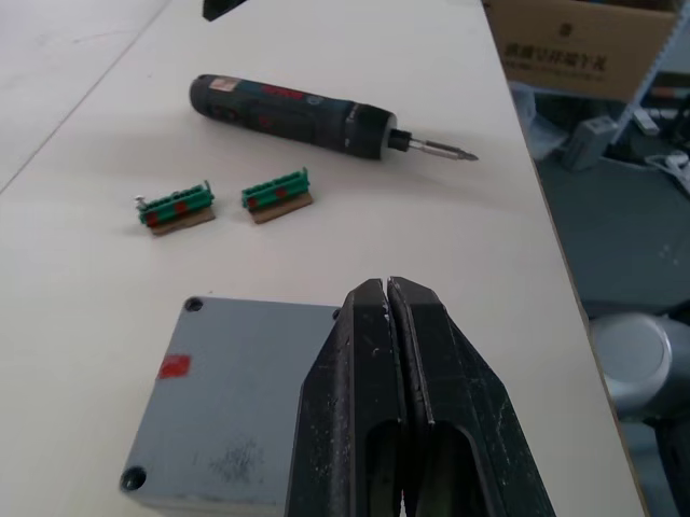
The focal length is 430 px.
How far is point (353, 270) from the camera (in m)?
0.26
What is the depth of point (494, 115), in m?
0.36
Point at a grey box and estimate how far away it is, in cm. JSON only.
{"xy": [211, 449], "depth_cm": 13.9}
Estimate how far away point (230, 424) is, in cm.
14.4
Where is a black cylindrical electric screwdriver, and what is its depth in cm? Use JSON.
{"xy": [346, 126], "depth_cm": 30.4}
